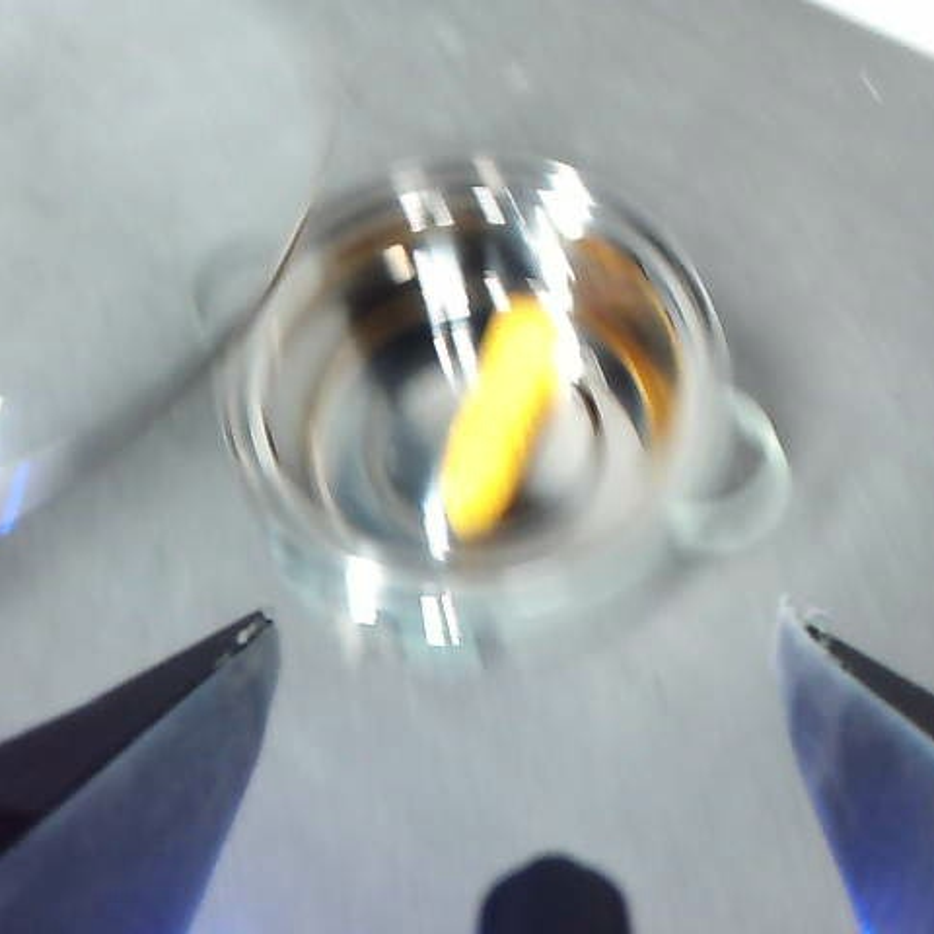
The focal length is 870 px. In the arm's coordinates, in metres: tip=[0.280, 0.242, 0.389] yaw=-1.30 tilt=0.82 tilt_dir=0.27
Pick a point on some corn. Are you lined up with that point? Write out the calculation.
Corn: pixel (499, 417)
Where the gripper would land if it went straight down: (534, 832)
Error right in the picture ≈ -0.021 m
Error up in the picture ≈ 0.191 m
Picture right, in the arm's axes = (cos(yaw), sin(yaw)) = (cos(-1.30), sin(-1.30)) = (0.267, -0.964)
Picture up, in the arm's axes = (-sin(yaw), cos(yaw)) = (0.964, 0.267)
Move = error right × picture right + error up × picture up = -0.021 × (0.267, -0.964) + 0.191 × (0.964, 0.267) = (0.179, 0.071) m
Target = tip + move = (0.280, 0.242) + (0.179, 0.071) = (0.459, 0.313) m
Distance to move = √(0.179² + 0.071²) = 0.193 m
Lined up (within 0.02 m)? 0.193 ≥ 0.02, so no
